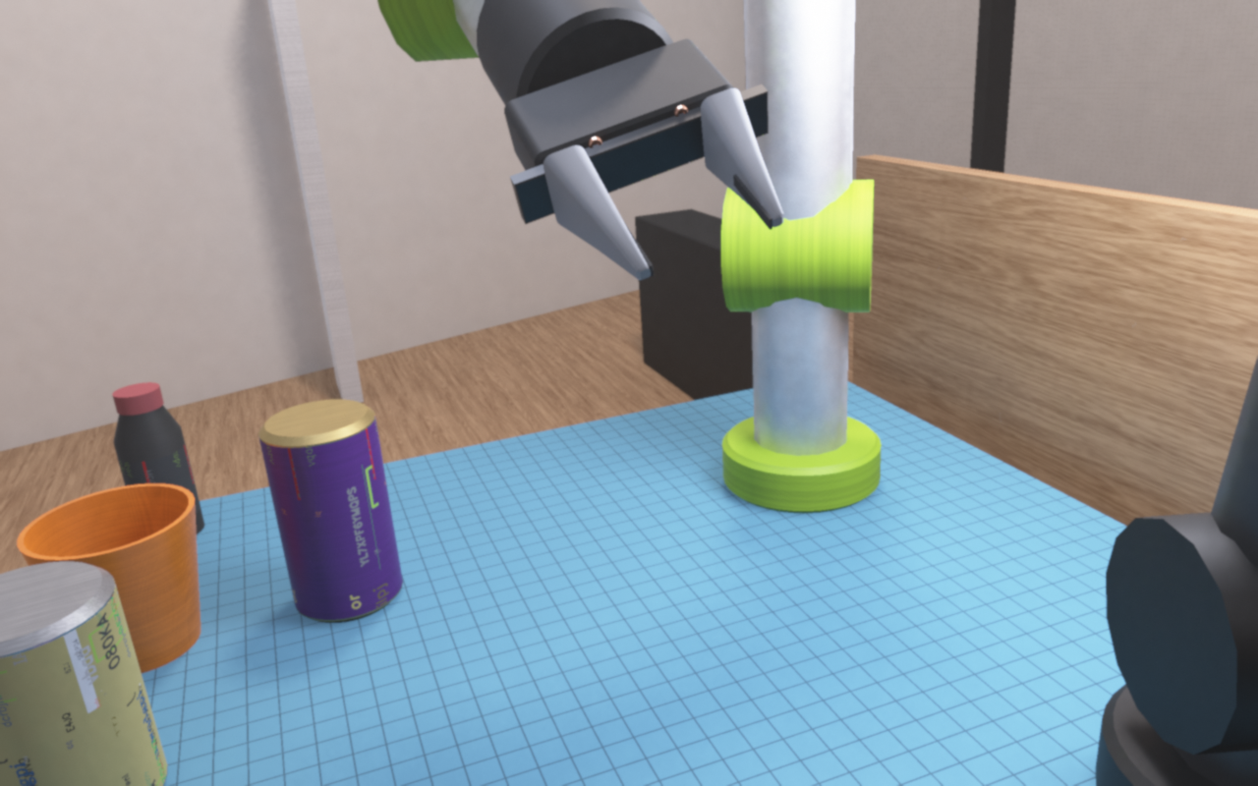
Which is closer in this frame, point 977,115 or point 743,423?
point 743,423

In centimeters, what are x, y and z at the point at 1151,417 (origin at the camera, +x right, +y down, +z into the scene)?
(34.3, 1.6, 63.1)

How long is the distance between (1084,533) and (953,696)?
201 millimetres

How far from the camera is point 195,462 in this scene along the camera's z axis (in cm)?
251.9

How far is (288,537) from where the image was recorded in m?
0.561

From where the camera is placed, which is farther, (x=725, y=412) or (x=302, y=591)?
(x=725, y=412)

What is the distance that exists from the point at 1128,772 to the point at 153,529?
533mm

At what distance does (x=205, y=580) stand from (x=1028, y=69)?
305.9 centimetres

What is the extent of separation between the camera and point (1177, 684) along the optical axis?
0.359 m

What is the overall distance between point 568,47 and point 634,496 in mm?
409

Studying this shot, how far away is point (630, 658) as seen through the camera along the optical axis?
0.527m

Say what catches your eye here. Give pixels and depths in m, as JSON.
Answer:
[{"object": "can", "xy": [332, 509], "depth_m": 0.549}]

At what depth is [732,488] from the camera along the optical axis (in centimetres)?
69.8

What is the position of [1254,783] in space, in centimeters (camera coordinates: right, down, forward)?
(23.4, 14.6, 36.0)

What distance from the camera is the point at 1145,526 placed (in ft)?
1.224

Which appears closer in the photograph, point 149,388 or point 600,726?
point 600,726

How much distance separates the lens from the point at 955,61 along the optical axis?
3216mm

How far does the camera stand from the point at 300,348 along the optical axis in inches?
123.20
